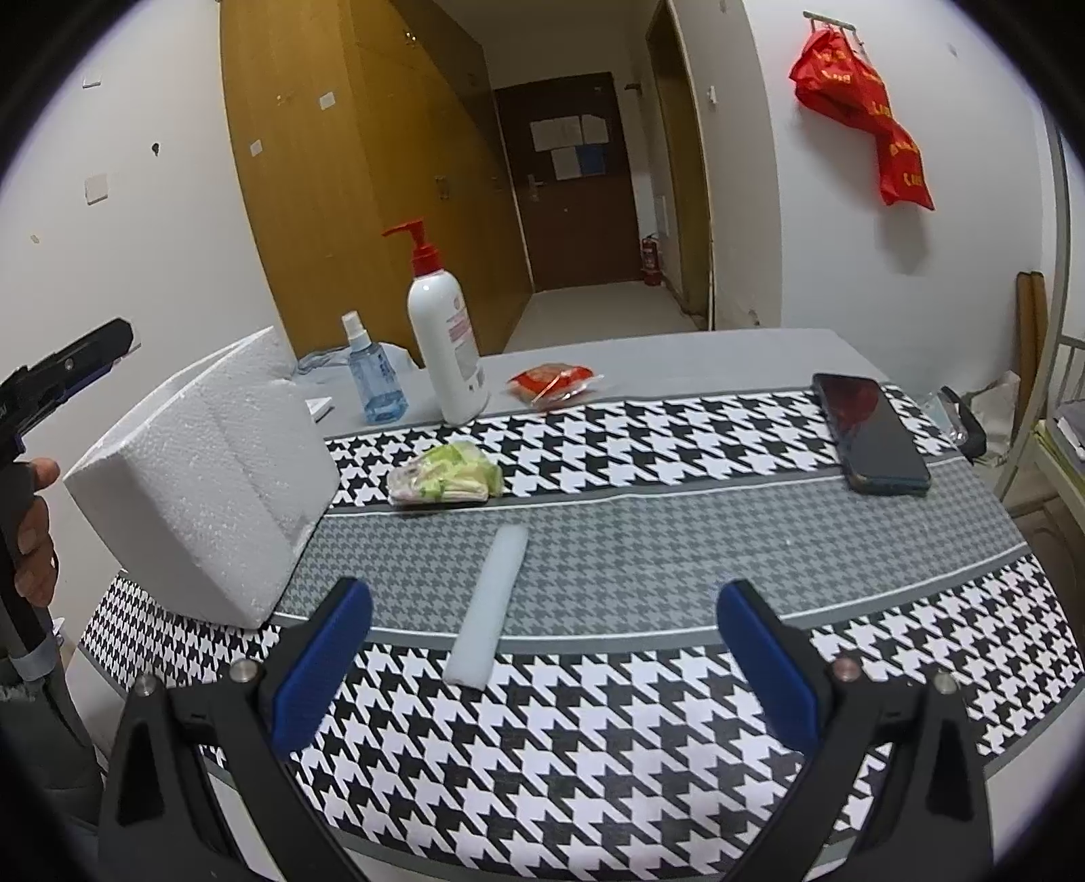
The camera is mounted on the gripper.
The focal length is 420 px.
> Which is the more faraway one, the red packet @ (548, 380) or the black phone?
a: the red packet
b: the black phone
a
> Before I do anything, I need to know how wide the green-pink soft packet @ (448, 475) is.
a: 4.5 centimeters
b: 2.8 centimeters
a
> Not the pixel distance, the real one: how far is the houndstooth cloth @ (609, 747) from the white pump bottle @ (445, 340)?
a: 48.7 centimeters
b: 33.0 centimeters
b
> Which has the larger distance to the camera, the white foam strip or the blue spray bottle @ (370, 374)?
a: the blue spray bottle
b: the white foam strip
a
